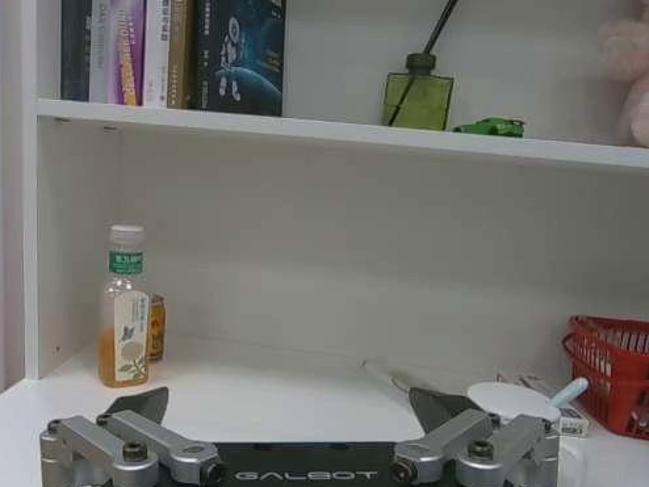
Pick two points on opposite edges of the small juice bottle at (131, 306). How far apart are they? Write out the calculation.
Real size ≈ 5.8 cm
Edge pixels: (101, 305), (148, 307)
Size in the image = sqrt((148 - 101)^2 + (307 - 305)^2) = 47 px
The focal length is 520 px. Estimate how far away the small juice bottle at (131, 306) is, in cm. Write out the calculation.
Depth = focal length * real size / size in the image = 520 * 5.8 / 47 = 64.2 cm
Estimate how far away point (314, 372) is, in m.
0.771
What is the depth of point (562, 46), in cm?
71.5
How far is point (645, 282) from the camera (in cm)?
76.4
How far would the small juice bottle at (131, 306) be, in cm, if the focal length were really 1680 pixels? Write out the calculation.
Depth = focal length * real size / size in the image = 1680 * 5.8 / 47 = 207.3 cm
